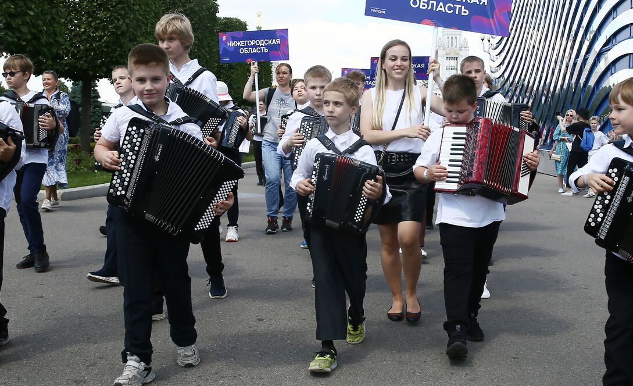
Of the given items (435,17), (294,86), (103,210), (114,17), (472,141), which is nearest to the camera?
(472,141)

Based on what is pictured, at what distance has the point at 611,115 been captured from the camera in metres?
3.86

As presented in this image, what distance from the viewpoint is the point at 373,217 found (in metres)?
4.44

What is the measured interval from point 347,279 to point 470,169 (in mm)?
1001

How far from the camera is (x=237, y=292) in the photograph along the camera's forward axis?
644 cm

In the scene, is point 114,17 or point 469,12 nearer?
point 469,12

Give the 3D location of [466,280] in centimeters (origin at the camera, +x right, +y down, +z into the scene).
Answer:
(92, 54, 460)

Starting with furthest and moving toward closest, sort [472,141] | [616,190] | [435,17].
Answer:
[435,17] → [472,141] → [616,190]

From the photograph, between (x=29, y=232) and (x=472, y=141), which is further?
(x=29, y=232)

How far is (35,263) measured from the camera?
7153mm

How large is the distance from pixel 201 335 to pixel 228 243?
12.5 ft

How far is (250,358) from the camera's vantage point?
4.61 meters

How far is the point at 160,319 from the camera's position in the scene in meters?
5.49

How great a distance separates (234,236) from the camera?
899 cm

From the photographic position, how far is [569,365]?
4.51 metres

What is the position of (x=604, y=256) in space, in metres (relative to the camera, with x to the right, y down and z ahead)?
(3.14, 0.69, 8.20)

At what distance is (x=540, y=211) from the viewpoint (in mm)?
12941

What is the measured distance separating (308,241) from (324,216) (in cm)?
48

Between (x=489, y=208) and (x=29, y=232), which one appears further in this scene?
(x=29, y=232)

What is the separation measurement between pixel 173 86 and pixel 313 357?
2.30 metres

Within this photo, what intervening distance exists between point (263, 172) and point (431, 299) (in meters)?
10.4

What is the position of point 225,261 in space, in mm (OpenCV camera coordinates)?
(-940, 710, 7779)

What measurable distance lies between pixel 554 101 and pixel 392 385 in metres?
33.5
